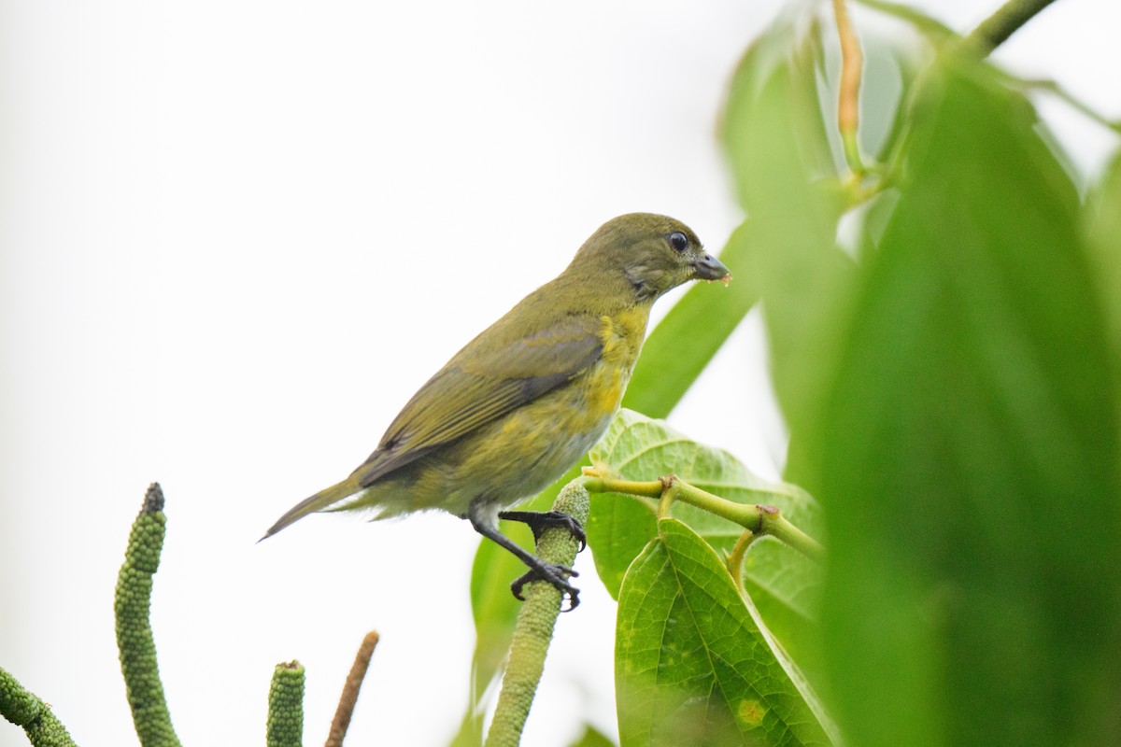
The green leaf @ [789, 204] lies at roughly 31.8cm from the camera.
